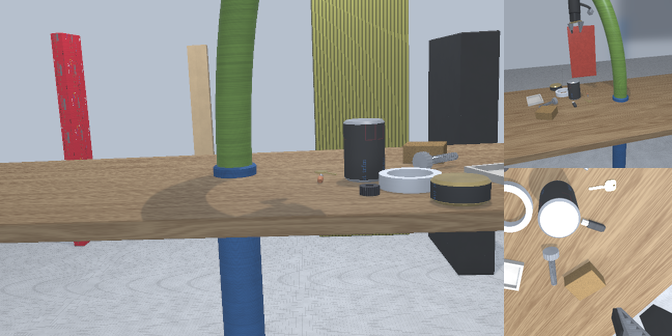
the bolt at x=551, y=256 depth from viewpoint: 51.8 cm
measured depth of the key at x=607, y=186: 48.5 cm
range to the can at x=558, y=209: 38.3 cm
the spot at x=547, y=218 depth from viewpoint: 38.8 cm
